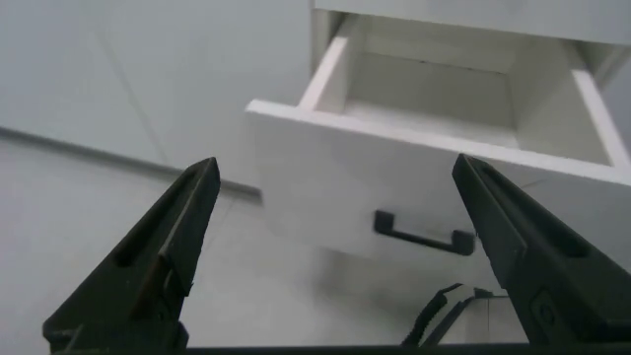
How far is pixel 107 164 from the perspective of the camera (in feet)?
3.088

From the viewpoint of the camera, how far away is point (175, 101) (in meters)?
0.618

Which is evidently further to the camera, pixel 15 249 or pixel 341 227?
pixel 15 249

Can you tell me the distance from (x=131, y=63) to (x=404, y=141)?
1.789 ft

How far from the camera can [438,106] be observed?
53.3 cm

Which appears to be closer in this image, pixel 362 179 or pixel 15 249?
pixel 362 179

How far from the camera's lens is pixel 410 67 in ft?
2.007

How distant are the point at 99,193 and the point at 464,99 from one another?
2.984 feet

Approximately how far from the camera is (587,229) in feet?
0.900

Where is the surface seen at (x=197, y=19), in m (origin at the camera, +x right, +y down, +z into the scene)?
(-0.168, -0.236, 0.473)

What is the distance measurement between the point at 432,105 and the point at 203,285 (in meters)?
0.588

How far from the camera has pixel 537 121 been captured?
0.447 meters

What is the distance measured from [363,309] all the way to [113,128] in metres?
0.689

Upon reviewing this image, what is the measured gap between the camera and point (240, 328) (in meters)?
0.660

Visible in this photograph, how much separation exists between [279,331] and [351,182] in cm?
48.0

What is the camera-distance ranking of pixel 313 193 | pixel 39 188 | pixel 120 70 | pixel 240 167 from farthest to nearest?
1. pixel 39 188
2. pixel 240 167
3. pixel 120 70
4. pixel 313 193

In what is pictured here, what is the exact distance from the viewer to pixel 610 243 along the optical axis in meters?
0.280

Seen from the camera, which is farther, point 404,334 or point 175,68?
point 404,334

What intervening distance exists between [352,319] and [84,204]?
2.431 ft

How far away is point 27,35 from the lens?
0.600m

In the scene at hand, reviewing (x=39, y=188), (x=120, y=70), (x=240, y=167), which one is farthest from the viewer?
(x=39, y=188)

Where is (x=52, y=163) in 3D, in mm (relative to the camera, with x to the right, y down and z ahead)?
(-754, -54, 940)

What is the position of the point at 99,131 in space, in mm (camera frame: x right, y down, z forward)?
(-511, -120, 776)
